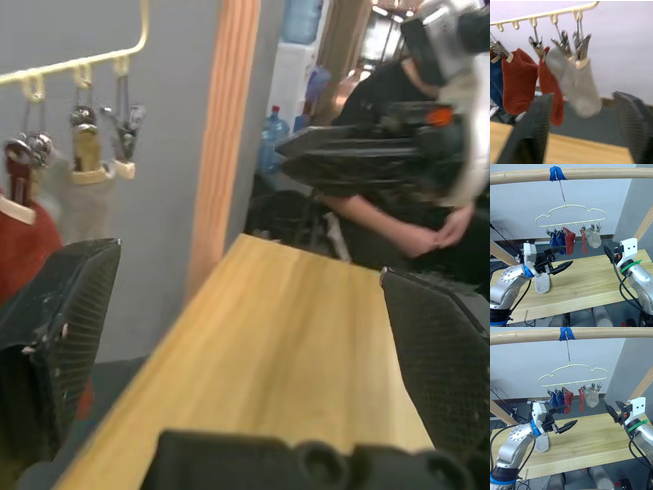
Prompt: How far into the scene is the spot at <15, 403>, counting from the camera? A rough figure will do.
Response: 6 cm.

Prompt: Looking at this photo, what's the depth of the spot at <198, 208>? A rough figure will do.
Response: Estimated at 60 cm.

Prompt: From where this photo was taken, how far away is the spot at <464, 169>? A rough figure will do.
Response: Maybe 23 cm.

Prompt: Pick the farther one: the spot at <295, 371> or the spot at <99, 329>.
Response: I'd go with the spot at <295, 371>.

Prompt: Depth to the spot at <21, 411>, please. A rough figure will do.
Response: Roughly 6 cm from the viewpoint.

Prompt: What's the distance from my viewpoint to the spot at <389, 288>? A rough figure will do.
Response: Around 11 cm.

